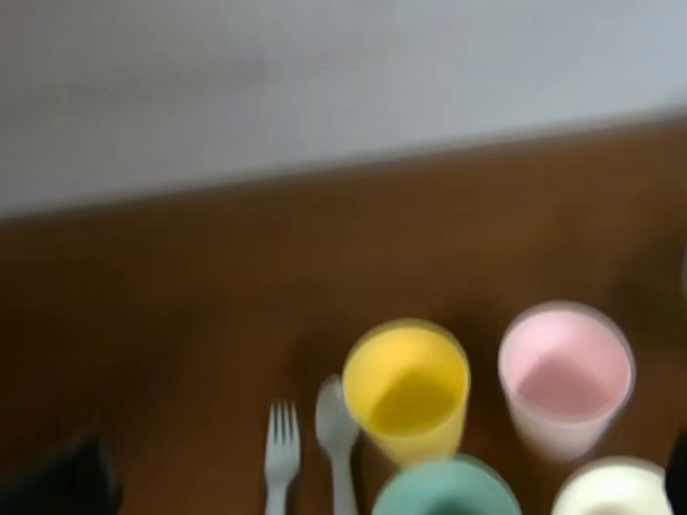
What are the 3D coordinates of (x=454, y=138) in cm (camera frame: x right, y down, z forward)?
(11.6, -12.4, 59.4)

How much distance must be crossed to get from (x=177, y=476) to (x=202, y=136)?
33.1cm

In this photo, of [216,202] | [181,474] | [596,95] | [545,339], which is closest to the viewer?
[545,339]

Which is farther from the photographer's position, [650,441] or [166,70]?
[166,70]

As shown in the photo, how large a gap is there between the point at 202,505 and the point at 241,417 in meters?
0.067

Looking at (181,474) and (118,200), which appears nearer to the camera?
(181,474)

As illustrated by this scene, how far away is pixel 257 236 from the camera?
0.584m

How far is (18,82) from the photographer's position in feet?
1.865

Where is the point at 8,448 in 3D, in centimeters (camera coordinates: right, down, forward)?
(-27.2, 15.6, 49.8)

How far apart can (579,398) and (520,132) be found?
0.302 metres

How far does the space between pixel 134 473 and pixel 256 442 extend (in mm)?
95

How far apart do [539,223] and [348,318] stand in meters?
0.190

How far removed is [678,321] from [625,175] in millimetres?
162

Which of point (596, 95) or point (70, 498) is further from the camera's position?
point (596, 95)

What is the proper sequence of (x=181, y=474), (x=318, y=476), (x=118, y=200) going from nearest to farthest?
(x=318, y=476)
(x=181, y=474)
(x=118, y=200)

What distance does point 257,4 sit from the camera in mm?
494

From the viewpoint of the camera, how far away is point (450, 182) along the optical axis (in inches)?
22.34

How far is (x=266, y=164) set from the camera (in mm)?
634

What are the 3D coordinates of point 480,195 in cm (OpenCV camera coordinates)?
(13.2, -6.0, 54.7)

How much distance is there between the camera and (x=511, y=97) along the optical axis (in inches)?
21.73

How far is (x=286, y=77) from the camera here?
0.548 metres

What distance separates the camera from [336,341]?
48.3 cm

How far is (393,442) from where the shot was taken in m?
0.330
